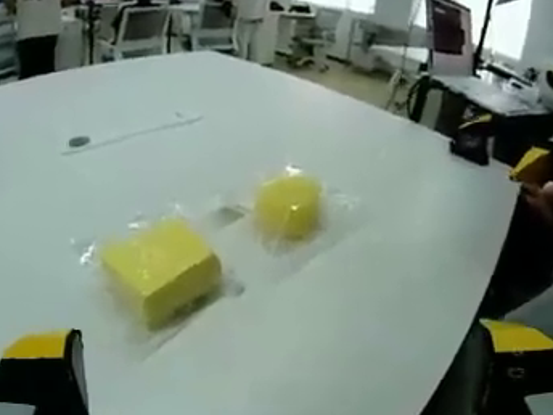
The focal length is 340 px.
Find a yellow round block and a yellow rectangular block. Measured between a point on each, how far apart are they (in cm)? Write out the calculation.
Yellow round block: pixel (288, 205), depth ≈ 37.2 cm
Yellow rectangular block: pixel (159, 271), depth ≈ 25.8 cm
Offset in the image plane ≈ 11.6 cm
Depth offset = 37.2 - 25.8 = 11.4 cm
Straight-line distance = √(offset in the image plane² + depth offset²) = √(11.6² + 11.4²) = 16.3 cm
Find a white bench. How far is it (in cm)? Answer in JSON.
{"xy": [0, 206], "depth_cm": 33.4}
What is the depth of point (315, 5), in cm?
487.3
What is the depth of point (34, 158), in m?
0.442
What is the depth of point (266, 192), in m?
0.385
